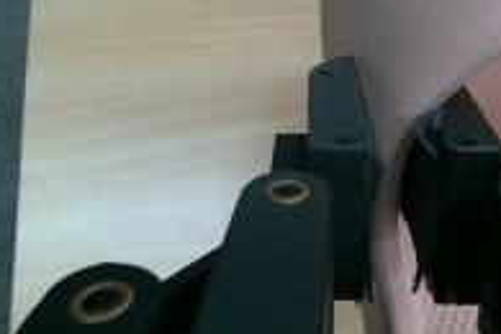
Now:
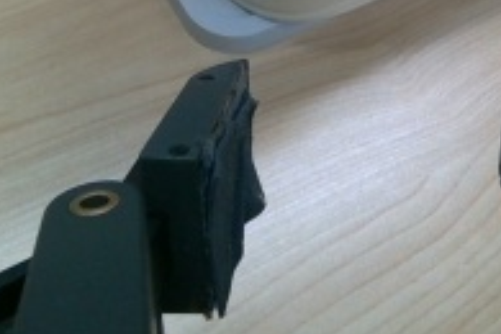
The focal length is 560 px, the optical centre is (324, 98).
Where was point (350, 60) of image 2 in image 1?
out of view
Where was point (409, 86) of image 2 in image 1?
out of view
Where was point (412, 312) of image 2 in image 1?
out of view
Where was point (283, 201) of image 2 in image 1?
out of view
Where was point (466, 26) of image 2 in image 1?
out of view
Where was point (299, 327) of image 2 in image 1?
out of view
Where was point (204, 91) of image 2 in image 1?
on the gripper
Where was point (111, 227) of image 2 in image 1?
on the gripper
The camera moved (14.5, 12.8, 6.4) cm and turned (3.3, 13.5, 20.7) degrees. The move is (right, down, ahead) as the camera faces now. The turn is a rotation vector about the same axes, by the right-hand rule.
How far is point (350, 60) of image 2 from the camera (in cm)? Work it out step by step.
Match in image 1: out of view, so can't triangulate
Depth: about 24.4 cm
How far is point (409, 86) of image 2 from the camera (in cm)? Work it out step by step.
Match in image 1: out of view, so can't triangulate
Depth: about 24.4 cm
